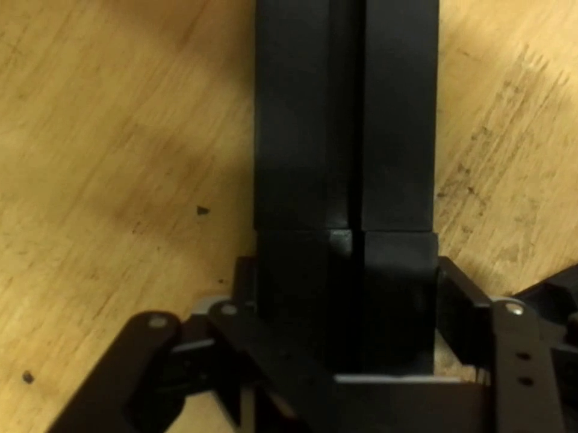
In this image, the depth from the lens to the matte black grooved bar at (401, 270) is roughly 155 millimetres.
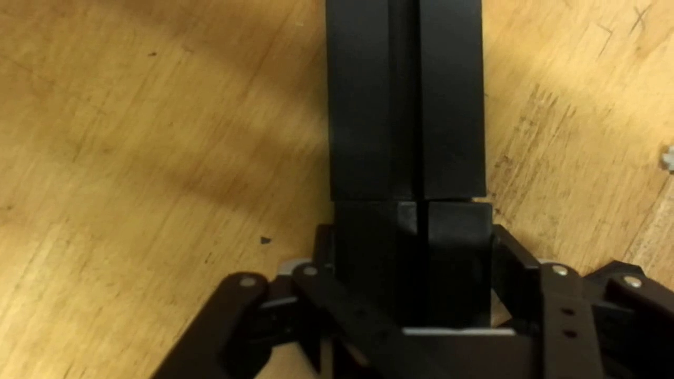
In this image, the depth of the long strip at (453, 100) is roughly 162 millimetres.
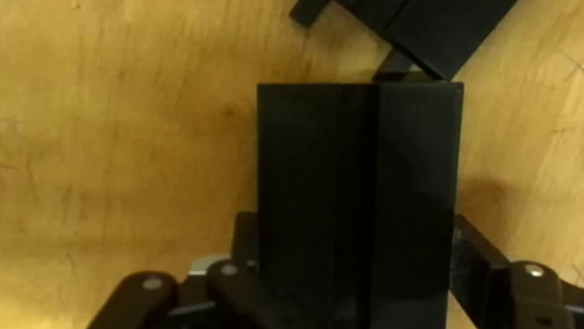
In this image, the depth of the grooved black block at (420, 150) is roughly 150 millimetres.
